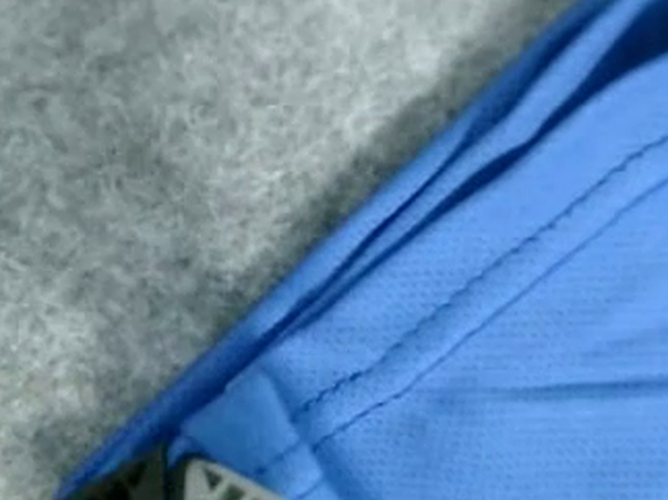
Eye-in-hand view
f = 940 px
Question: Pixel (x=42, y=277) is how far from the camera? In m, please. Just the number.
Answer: 0.134

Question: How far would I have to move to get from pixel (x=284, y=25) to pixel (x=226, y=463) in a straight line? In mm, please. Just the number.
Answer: 63

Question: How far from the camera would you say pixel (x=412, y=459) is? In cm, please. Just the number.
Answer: 14.0

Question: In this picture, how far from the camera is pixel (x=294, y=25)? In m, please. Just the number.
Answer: 0.132

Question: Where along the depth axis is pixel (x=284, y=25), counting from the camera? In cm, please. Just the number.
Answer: 13.2

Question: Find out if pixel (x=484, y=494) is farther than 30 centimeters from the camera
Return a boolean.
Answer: False

